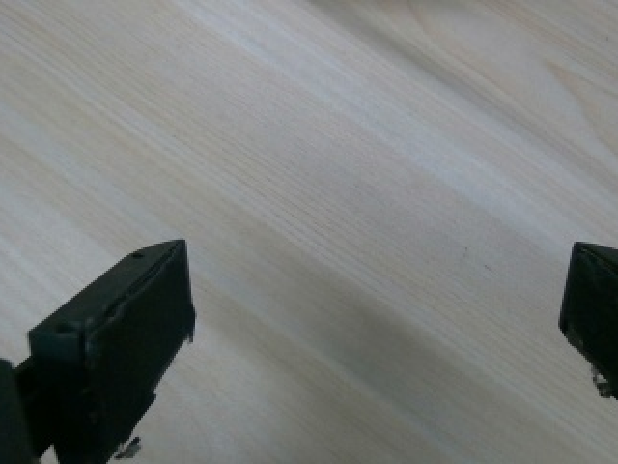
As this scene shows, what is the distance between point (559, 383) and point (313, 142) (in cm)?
12.7

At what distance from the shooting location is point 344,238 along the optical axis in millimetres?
156

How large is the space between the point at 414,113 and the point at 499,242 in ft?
0.199

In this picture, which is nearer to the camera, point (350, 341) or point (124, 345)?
point (124, 345)

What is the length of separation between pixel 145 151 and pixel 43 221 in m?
0.045

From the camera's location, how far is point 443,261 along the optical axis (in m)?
0.154

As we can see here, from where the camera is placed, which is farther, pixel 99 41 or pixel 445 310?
pixel 99 41

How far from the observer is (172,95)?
0.169 metres

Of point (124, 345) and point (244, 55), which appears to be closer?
point (124, 345)

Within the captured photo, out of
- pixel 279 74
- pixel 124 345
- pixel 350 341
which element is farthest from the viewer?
pixel 279 74

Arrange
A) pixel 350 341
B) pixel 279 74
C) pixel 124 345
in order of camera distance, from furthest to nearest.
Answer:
1. pixel 279 74
2. pixel 350 341
3. pixel 124 345

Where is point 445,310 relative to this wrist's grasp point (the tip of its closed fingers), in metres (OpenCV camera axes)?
(0.033, 0.022, 0.039)

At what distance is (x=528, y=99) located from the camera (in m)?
0.165

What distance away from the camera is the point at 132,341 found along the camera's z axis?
0.236 feet

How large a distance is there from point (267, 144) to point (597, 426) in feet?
0.519

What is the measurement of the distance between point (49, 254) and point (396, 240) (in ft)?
0.417

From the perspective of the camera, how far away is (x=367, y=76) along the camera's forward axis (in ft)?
0.553

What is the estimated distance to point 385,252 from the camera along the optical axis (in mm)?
155

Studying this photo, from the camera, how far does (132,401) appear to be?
7.3 centimetres

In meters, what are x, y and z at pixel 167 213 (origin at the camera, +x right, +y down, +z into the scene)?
(-0.052, -0.007, 0.160)

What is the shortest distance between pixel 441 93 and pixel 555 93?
0.157ft

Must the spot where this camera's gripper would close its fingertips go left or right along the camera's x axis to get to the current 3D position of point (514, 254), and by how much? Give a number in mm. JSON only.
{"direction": "right", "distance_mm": 61}

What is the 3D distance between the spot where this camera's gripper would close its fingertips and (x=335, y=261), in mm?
44

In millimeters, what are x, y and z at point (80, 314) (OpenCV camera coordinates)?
(-34, 12, 65)

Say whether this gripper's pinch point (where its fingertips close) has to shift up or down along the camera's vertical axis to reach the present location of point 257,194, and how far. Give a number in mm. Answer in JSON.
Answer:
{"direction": "up", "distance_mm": 21}

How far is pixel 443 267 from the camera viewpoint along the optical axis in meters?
0.153

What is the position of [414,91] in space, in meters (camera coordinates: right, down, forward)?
(0.043, -0.057, 0.167)
